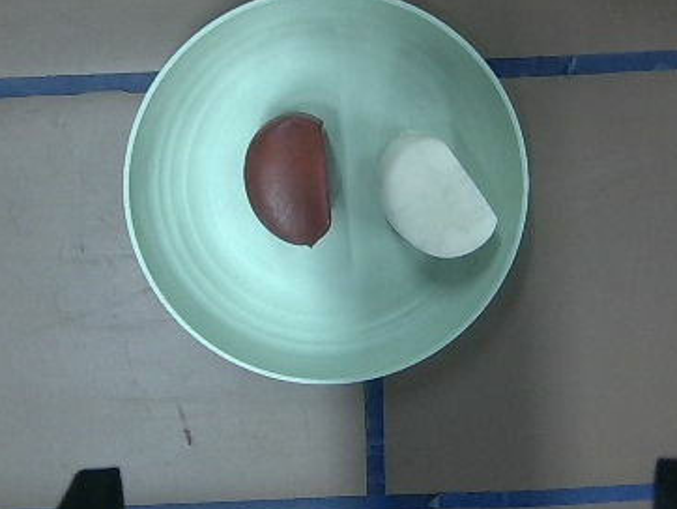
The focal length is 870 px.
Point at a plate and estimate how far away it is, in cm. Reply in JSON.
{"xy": [358, 305], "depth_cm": 45.8}
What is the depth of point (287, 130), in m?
0.408
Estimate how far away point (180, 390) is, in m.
0.473
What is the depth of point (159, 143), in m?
0.426
